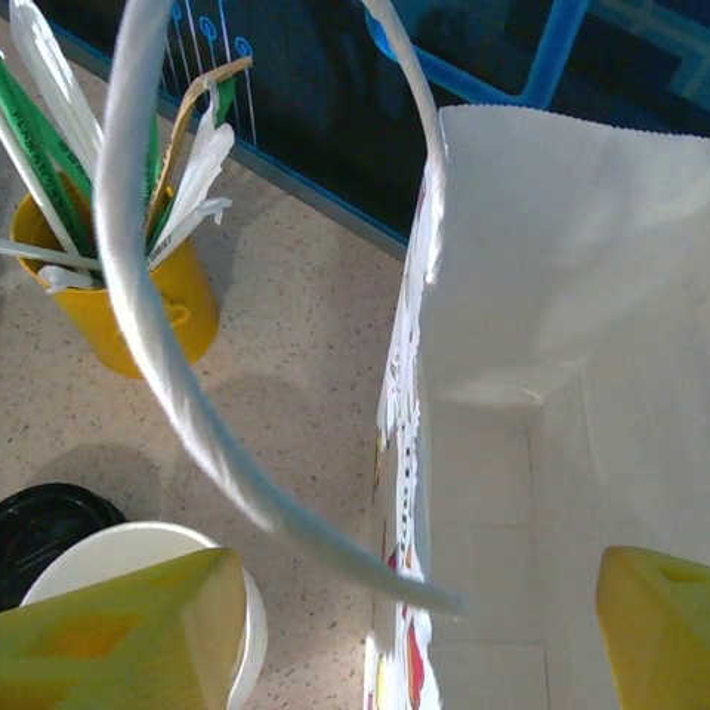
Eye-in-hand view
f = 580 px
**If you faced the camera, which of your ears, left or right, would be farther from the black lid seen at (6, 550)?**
left

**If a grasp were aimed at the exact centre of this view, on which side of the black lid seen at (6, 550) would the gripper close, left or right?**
right

